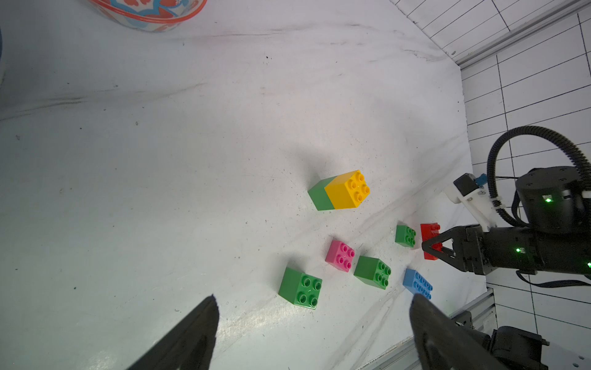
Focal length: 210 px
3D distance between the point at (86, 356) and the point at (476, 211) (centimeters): 50
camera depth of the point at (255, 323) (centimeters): 23
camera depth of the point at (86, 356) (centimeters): 16
